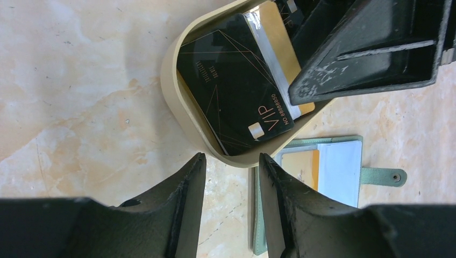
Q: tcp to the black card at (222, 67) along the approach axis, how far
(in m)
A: 0.053
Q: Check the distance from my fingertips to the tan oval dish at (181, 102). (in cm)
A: 4.8
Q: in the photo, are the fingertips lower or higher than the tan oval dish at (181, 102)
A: lower
